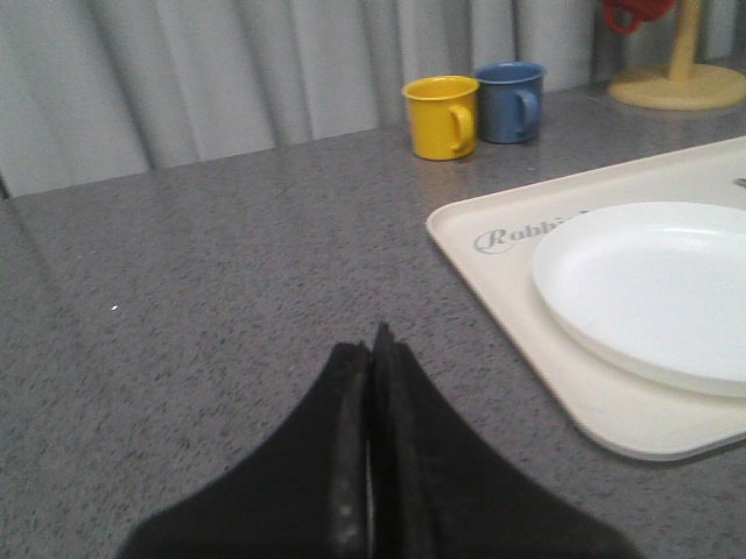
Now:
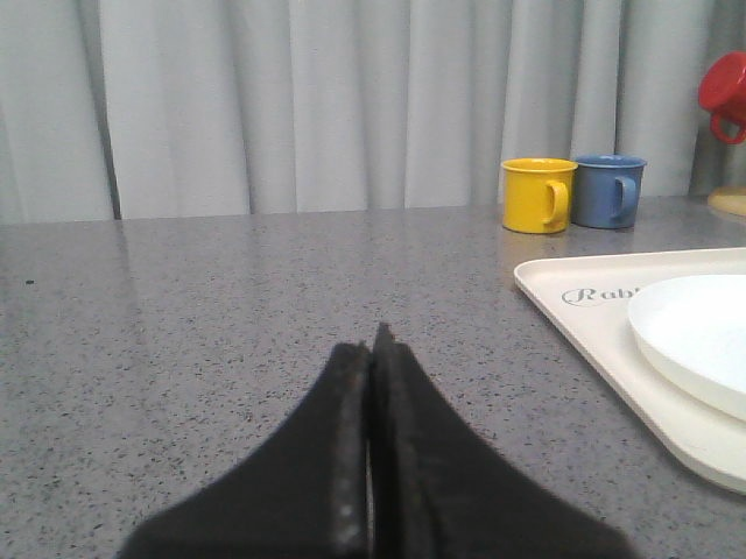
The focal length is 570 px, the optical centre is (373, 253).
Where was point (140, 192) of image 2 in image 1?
[21, 168]
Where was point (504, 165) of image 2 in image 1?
[407, 92]
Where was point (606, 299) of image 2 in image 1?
[516, 241]
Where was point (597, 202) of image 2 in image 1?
[502, 118]
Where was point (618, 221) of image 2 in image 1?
[523, 135]
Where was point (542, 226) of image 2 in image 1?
[451, 152]
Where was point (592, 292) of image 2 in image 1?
[502, 234]
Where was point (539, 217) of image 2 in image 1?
[447, 144]
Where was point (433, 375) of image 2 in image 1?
hidden
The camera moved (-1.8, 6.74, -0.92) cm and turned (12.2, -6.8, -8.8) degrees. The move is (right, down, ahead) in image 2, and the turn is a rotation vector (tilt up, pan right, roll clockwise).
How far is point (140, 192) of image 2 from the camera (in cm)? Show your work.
Match in image 1: (21, 168)
Lens distortion: small
Corrected for the turn = (21, 168) rotated by (-12.2, 6.8, 8.8) degrees = (120, 247)
Disparity in y = 247 - 192 = 55 px
Pixels from centre = 247 - 253 = -6 px
Depth = (focal length × move down - pixels from centre × move ahead) / disparity = (570 × 6.74 - (-6) × (-0.92)) / 55 = (3841.8 - 5.52) / 55 = 3836.28 / 55 = 69.8 cm
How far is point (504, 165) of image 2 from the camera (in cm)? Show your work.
Match in image 1: (407, 92)
Lens distortion: small
Corrected for the turn = (407, 92) rotated by (-12.2, 6.8, 8.8) degrees = (488, 228)
Disparity in y = 228 - 165 = 63 px
Pixels from centre = 228 - 253 = -25 px
Depth = (focal length × move down - pixels from centre × move ahead) / disparity = (570 × 6.74 - (-25) × (-0.92)) / 63 = (3841.8 - 23) / 63 = 3818.8 / 63 = 60.6 cm
